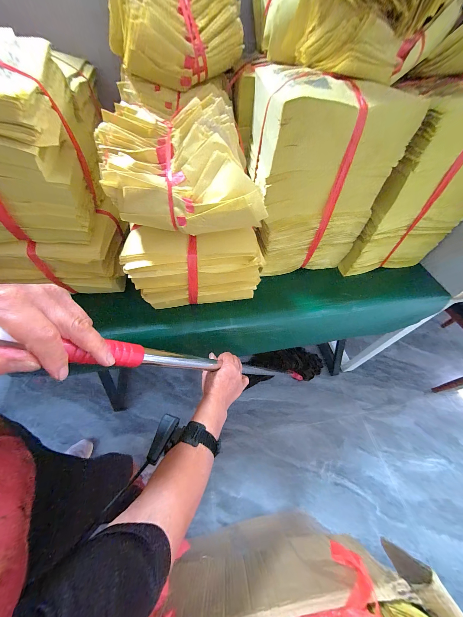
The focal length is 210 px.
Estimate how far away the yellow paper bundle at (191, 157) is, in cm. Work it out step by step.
Endpoints: (101, 184), (256, 186)
Real span: about 25.5 cm
Span in pixels = sqrt((256 - 101)^2 + (186 - 184)^2) = 155 px
Distance from the camera = focal length * real span / span in pixels = 210 * 25.5 / 155 = 34.5 cm
